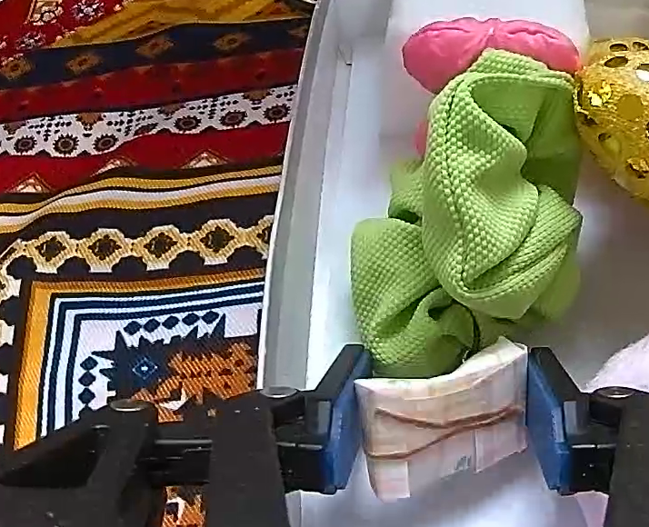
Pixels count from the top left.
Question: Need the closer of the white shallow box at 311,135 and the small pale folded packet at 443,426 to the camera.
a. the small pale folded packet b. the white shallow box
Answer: a

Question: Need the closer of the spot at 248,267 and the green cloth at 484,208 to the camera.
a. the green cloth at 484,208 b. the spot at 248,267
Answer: a

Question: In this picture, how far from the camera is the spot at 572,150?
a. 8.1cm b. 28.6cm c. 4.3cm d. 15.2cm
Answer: d

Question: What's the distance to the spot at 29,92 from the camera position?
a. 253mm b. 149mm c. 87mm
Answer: a

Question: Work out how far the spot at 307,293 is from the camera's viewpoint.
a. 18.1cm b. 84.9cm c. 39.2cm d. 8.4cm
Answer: a

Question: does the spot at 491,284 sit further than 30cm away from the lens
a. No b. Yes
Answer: a

